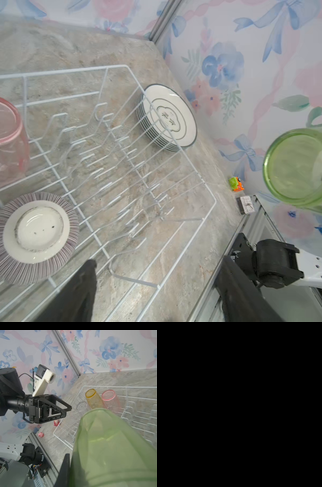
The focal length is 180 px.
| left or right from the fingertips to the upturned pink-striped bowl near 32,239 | Left |
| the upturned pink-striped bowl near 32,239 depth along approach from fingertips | 9.2 centimeters |
